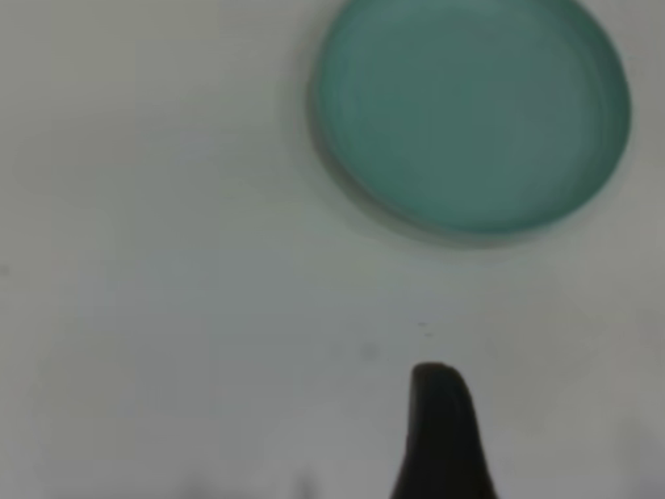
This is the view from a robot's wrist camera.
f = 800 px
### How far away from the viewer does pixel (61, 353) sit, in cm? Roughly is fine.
Approx. 44 cm

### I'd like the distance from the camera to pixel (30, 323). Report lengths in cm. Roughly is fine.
Approx. 45 cm

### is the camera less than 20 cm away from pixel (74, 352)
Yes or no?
No

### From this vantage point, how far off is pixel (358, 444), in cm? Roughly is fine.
Approx. 45 cm

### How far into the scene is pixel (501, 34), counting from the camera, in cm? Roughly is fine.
Approx. 54 cm

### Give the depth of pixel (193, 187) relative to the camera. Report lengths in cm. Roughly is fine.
Approx. 48 cm

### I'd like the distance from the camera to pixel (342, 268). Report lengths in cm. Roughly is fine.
Approx. 48 cm

